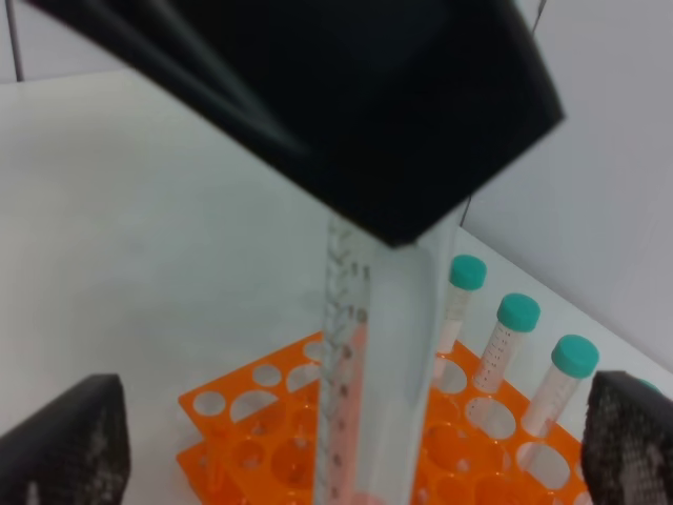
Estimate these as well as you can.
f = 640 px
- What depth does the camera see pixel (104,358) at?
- 407 mm
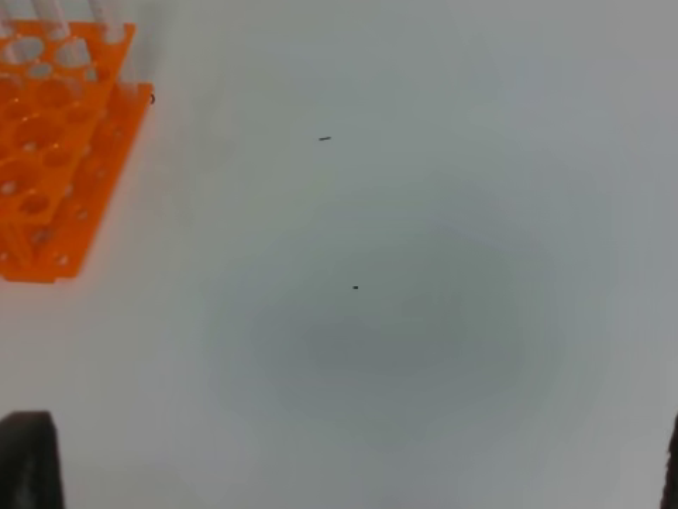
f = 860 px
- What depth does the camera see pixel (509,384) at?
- 427 mm
